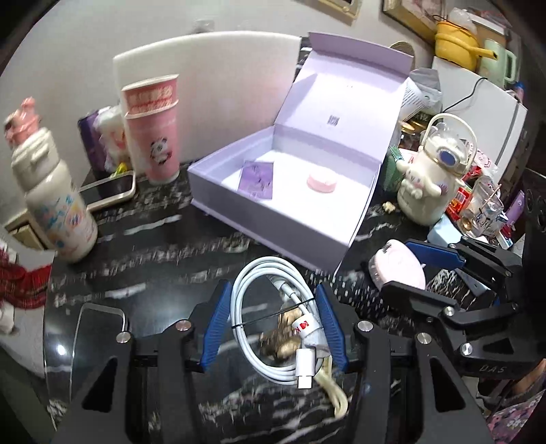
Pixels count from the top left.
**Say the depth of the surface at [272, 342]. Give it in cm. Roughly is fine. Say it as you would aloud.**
Sixteen centimetres.

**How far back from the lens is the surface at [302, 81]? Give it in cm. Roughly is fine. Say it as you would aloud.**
Thirty-five centimetres.

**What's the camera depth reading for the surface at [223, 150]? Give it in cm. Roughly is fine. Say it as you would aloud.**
Thirty centimetres.

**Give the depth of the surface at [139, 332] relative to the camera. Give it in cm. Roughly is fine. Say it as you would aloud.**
Sixteen centimetres.

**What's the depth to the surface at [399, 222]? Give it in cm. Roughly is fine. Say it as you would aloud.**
Thirty-one centimetres.

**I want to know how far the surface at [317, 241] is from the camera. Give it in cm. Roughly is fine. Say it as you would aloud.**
Twenty-one centimetres.

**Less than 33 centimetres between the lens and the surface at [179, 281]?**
Yes.

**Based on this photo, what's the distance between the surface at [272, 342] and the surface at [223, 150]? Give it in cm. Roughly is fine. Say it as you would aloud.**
Twenty-seven centimetres.

